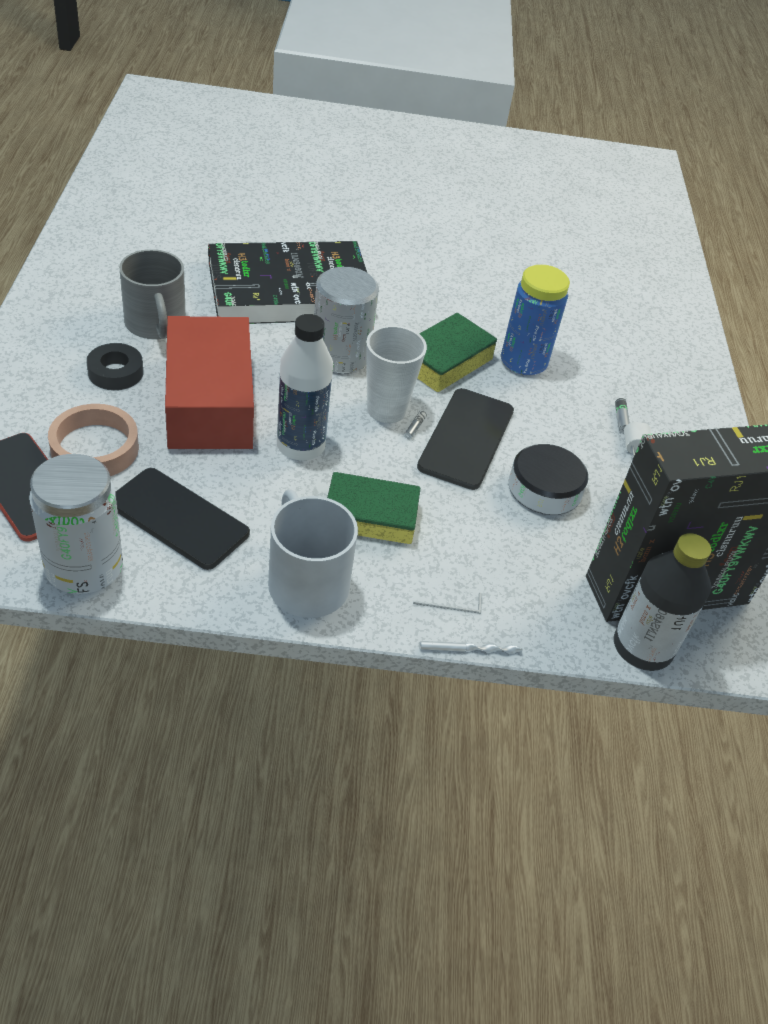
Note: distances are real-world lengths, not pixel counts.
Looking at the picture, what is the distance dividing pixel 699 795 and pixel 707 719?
0.541 ft

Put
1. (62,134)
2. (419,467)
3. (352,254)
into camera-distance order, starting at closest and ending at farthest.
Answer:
(419,467) < (352,254) < (62,134)

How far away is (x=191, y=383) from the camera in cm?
112.4

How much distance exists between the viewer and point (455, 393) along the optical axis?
124.8 cm

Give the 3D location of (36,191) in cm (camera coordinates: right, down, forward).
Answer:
(-97.0, -89.5, 286.6)

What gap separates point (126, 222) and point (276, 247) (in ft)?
0.741

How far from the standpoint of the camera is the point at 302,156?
5.276ft

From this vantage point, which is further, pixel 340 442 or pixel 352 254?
pixel 352 254

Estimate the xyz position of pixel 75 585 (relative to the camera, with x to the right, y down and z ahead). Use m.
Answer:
(-0.294, 0.070, 0.978)

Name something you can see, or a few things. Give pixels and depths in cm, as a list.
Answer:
- can (548, 479): 112.6 cm

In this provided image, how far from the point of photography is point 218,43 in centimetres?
362.8

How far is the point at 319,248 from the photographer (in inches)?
54.68

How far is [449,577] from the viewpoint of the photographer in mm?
1061

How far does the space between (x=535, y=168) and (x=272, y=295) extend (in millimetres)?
600

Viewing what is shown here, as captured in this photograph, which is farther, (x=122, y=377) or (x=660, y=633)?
(x=122, y=377)

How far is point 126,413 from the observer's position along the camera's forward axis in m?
1.137

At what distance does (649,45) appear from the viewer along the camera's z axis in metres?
4.049

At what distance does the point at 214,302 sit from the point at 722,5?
4016 mm
